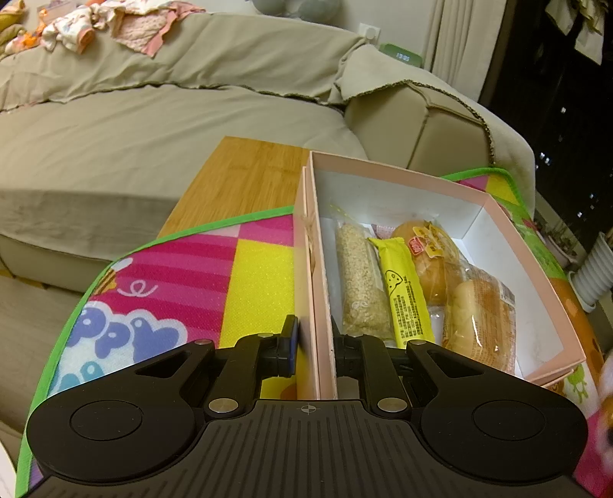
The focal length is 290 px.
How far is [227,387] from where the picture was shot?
2.57 inches

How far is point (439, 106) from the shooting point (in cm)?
34.8

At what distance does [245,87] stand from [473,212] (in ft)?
2.73

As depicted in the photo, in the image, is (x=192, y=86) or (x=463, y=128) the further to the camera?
(x=192, y=86)

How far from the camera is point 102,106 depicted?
1.909ft

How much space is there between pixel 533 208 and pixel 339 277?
518 millimetres

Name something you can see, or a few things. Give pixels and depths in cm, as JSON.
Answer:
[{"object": "yellow bar", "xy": [405, 295], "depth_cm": 17.7}, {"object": "sesame roll", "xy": [360, 279], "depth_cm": 18.9}]

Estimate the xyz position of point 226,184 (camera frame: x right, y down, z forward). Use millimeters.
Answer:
(-88, -74, 299)

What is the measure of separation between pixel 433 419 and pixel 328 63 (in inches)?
38.31

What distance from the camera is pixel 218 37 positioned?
2.296 feet

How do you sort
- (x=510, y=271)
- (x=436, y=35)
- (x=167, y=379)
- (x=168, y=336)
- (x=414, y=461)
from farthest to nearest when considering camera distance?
(x=436, y=35) > (x=510, y=271) > (x=168, y=336) > (x=167, y=379) > (x=414, y=461)

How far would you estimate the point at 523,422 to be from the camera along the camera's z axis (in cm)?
4.3

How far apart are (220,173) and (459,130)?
34.9 centimetres

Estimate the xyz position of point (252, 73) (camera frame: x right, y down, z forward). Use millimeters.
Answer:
(-178, -575, 785)

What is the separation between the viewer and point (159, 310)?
16.3 cm

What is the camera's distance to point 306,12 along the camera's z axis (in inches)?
29.46

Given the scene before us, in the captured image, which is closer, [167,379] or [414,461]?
[414,461]

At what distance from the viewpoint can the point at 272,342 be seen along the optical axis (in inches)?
3.88
